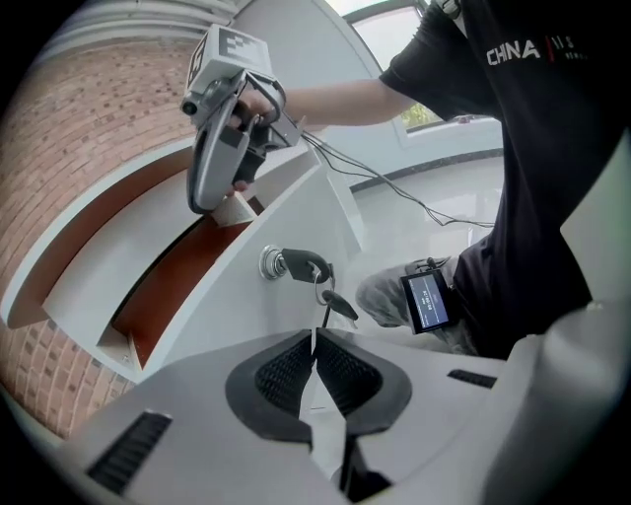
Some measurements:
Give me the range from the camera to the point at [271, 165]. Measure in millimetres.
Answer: ~383 millimetres.
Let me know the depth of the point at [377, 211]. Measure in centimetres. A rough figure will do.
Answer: ~122 centimetres.
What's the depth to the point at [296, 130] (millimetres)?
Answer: ~164 millimetres.
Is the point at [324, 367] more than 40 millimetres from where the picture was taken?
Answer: Yes.
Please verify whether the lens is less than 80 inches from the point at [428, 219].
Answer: Yes.
